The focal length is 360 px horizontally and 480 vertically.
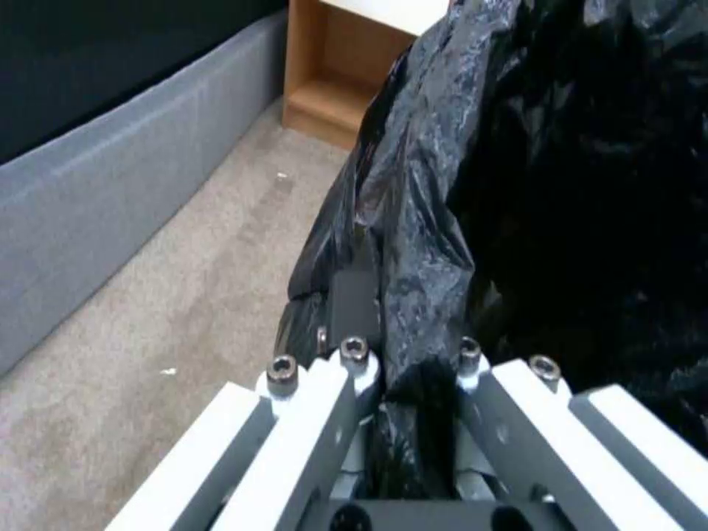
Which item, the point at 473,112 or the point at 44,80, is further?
the point at 44,80

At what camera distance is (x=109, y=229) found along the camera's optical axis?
57.9cm

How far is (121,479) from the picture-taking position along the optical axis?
1.438ft

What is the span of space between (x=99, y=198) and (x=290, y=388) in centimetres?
60.0

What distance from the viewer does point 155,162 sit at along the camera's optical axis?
64.9 centimetres

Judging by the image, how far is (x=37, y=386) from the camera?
47.9 centimetres

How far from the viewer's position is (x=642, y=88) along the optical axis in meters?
0.17

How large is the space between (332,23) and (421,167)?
4.049 feet

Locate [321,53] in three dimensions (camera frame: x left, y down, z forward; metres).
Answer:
(0.111, -0.525, 1.198)

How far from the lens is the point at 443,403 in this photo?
94mm

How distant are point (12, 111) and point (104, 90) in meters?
0.13

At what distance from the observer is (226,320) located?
0.61 metres

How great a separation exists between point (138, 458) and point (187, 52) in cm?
55.9

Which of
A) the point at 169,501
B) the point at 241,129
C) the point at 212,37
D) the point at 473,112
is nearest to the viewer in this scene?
the point at 169,501

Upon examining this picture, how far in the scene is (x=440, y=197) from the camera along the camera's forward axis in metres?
0.10

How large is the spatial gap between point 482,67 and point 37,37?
550mm

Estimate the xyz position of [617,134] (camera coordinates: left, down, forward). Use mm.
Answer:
(-133, -49, 180)

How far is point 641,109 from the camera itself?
170 mm

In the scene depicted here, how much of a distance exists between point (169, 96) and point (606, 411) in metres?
0.75

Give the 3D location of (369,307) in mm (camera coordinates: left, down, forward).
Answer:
(-5, 10, 107)

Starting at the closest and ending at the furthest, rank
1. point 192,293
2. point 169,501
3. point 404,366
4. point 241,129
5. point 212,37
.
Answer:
point 169,501
point 404,366
point 192,293
point 212,37
point 241,129

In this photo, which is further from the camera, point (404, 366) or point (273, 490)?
point (404, 366)
